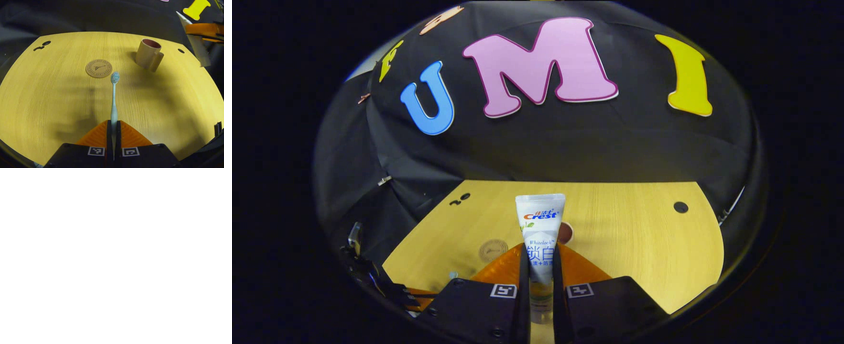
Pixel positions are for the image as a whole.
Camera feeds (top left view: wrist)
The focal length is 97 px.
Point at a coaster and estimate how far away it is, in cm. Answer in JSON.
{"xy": [99, 68], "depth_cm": 29.9}
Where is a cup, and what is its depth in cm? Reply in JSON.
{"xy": [148, 54], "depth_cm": 28.9}
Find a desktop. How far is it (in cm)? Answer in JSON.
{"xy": [43, 95], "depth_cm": 20.5}
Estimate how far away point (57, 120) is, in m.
0.173
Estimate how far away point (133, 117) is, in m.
0.208
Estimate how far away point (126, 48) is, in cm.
40.4
